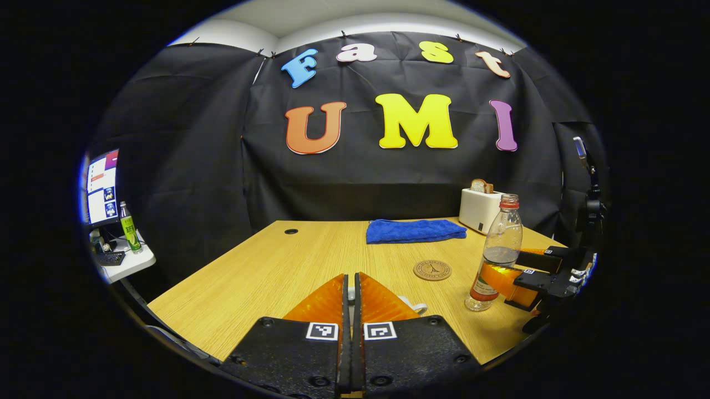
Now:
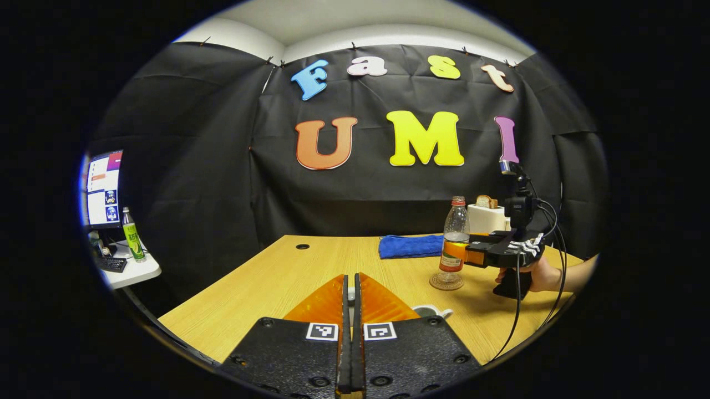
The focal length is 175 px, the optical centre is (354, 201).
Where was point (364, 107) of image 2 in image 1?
[353, 92]
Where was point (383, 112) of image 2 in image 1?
[372, 95]
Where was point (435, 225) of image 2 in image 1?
[426, 208]
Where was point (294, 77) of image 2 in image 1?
[284, 67]
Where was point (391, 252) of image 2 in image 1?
[378, 237]
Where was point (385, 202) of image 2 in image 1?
[375, 185]
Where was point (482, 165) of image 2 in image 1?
[477, 148]
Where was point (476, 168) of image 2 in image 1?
[471, 151]
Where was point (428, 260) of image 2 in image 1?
[416, 246]
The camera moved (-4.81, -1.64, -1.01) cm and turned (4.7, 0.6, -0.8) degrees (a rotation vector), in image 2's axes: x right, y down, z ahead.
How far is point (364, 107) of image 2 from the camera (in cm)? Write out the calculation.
Same point in image 1: (353, 92)
Lens distortion: too large to triangulate
Depth: about 70.0 cm
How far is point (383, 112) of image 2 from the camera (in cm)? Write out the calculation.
Same point in image 1: (372, 95)
Lens distortion: too large to triangulate
Depth: about 67.2 cm
